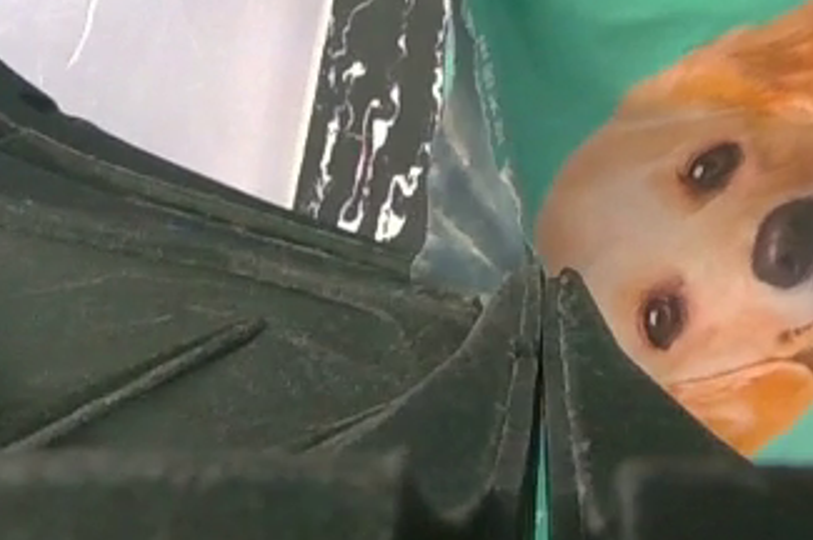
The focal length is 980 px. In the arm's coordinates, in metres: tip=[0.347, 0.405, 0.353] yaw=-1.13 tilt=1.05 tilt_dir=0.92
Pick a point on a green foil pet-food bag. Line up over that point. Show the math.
Green foil pet-food bag: at (789, 156)
Going straight down, the gripper lands at: (728, 268)
Error right in the image ≈ 0.006 m
Error up in the image ≈ 0.022 m
Image right, in the arm's axes = (cos(yaw), sin(yaw)) = (cos(-1.13), sin(-1.13)) = (0.427, -0.904)
Image up, in the arm's axes = (-sin(yaw), cos(yaw)) = (0.904, 0.427)
Move = error right × image right + error up × image up = 0.006 × (0.427, -0.904) + 0.022 × (0.904, 0.427) = (0.022, 0.004) m
New position = tip + move = (0.347, 0.405) + (0.022, 0.004) = (0.369, 0.409) m
Length of the move = √(0.022² + 0.004²) = 0.022 m
Lined up already (within 0.02 m)? 0.022 ≥ 0.02, so no
